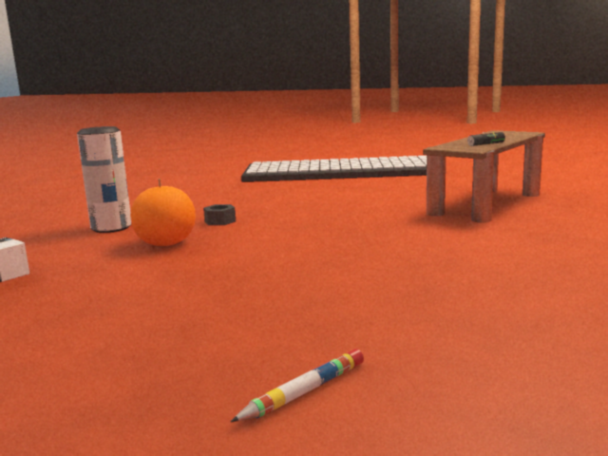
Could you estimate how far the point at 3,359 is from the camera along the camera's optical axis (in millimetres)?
456

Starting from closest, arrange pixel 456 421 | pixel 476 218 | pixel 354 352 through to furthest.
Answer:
pixel 456 421 → pixel 354 352 → pixel 476 218

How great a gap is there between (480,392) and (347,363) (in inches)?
3.44

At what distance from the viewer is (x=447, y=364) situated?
41.9cm

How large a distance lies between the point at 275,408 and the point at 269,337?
0.105m

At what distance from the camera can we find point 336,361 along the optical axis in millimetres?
408

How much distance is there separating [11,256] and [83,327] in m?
0.178

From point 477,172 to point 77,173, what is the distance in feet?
2.820

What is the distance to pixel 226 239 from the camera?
29.10 inches

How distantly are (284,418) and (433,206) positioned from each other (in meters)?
0.494

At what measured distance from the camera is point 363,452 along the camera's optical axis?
0.330 meters

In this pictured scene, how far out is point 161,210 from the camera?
687mm

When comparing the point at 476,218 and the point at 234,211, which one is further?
the point at 234,211

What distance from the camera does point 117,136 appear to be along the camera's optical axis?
2.540ft

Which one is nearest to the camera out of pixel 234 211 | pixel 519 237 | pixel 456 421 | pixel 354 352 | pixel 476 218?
pixel 456 421

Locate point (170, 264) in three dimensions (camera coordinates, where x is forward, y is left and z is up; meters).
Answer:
(0.657, 0.145, -0.040)

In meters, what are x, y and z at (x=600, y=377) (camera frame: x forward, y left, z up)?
(0.394, -0.193, -0.097)

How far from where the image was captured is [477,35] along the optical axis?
1.764 m

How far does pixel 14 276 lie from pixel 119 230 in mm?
179

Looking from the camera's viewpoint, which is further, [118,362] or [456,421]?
[118,362]

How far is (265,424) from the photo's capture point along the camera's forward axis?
1.180ft

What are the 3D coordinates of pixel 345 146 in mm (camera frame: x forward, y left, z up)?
(1472, -100, 197)
